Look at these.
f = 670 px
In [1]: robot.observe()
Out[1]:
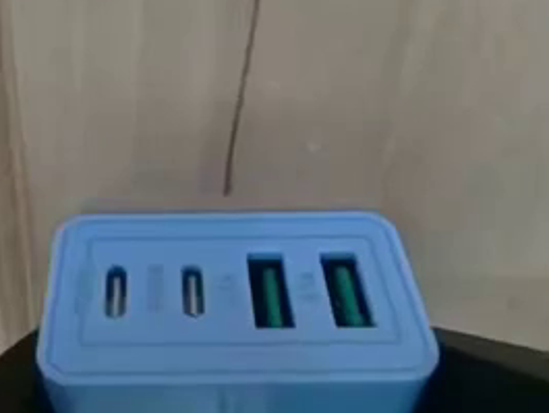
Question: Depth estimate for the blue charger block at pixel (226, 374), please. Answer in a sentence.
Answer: It's about 73 mm away.

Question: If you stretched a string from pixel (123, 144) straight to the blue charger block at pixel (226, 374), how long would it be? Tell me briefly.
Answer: About 31 mm, straight-line.

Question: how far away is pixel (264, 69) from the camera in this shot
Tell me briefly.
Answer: Somewhere near 78 mm.

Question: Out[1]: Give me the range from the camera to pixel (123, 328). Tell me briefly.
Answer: 75 mm from the camera.

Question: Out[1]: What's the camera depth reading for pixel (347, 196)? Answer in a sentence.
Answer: Pixel (347, 196) sits about 93 mm away.

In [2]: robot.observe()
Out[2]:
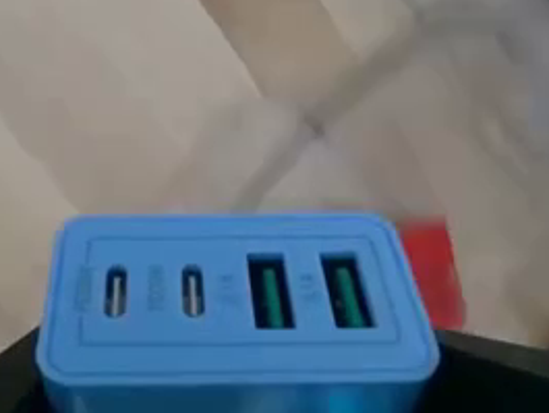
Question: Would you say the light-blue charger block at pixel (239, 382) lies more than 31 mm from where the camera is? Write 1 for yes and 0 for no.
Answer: 1

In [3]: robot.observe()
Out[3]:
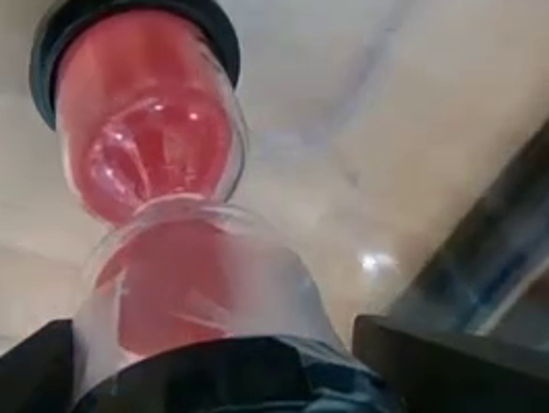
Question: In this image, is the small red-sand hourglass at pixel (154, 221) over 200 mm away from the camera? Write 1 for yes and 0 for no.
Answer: 0

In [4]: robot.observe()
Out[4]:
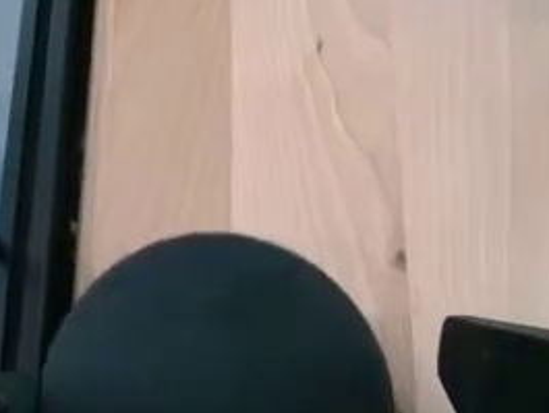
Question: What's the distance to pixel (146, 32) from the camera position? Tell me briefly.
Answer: About 226 mm from the camera.

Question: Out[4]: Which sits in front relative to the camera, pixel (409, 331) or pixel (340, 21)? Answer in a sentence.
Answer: I'd say pixel (409, 331).

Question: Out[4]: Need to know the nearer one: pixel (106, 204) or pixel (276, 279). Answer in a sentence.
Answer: Pretty sure it's pixel (276, 279).

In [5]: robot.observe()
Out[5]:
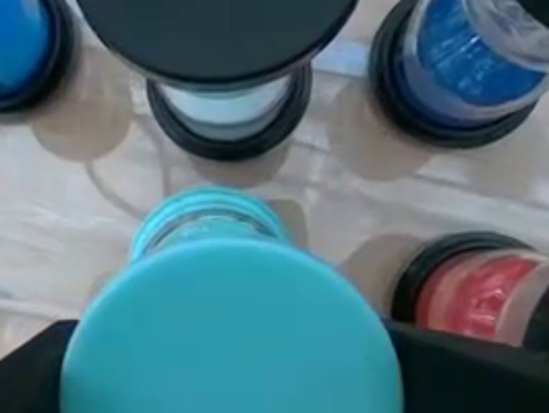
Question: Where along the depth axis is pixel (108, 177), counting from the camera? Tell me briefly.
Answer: Looks like 201 mm.

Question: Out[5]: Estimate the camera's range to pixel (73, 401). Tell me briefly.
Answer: Depth: 81 mm.

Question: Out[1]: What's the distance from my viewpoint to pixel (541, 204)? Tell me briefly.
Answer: 98 mm.

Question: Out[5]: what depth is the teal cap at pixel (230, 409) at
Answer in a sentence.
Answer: I'd say 83 mm.

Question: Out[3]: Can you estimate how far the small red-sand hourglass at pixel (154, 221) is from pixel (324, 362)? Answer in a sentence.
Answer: I'd say 41 mm.

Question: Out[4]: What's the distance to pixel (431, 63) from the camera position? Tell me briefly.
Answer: 202 mm from the camera.

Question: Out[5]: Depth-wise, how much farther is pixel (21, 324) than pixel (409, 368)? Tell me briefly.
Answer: 108 mm behind.

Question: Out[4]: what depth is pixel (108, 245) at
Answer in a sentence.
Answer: I'd say 203 mm.

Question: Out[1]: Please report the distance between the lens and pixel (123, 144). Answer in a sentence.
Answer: It's roughly 82 mm from the lens.

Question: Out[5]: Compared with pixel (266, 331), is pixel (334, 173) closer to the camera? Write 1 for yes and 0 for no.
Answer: 0

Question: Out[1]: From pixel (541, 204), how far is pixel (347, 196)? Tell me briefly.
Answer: Best guess: 27 mm.

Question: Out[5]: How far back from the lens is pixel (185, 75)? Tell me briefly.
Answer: 100 mm.

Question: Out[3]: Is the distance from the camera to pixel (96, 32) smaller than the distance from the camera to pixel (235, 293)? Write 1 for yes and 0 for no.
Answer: 0

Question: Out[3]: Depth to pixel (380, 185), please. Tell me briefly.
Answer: Close to 227 mm.

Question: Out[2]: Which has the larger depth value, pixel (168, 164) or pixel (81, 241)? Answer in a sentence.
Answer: Pixel (168, 164) lies farther out.

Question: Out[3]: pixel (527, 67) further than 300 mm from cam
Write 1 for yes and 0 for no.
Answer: 0

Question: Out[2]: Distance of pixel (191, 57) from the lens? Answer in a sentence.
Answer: Pixel (191, 57) sits about 276 mm away.

